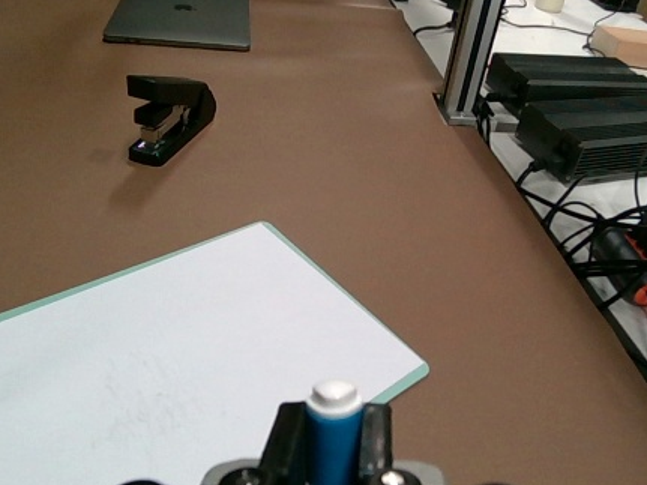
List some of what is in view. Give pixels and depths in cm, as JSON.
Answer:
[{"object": "blue marker", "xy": [332, 469], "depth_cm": 14.9}]

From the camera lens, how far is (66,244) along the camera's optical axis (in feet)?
1.671

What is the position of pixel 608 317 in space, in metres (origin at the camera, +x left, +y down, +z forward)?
(-0.263, 0.069, 0.514)

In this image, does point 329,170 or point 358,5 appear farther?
point 358,5

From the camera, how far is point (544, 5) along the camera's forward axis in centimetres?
139.0

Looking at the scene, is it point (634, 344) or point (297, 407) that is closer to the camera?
point (297, 407)

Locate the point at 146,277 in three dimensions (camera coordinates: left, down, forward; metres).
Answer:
(0.142, 0.028, 0.484)

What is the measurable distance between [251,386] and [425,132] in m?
0.461

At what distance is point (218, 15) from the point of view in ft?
3.254

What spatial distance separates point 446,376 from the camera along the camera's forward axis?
43.0cm

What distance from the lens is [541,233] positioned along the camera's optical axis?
593mm

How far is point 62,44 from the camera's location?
0.854m

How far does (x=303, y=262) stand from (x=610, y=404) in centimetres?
27.3

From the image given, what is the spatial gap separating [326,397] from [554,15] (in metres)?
1.454

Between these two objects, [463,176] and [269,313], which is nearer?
[269,313]

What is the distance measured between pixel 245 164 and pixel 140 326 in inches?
10.04

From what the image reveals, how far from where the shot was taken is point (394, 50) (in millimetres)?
990

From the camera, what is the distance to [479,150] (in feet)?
2.384
